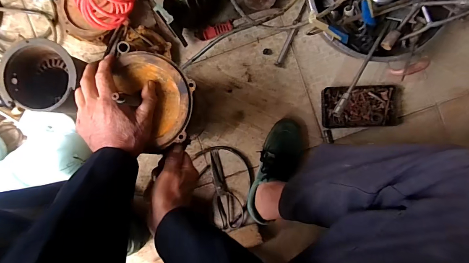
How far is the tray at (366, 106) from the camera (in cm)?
71.9
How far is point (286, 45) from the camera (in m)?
0.710
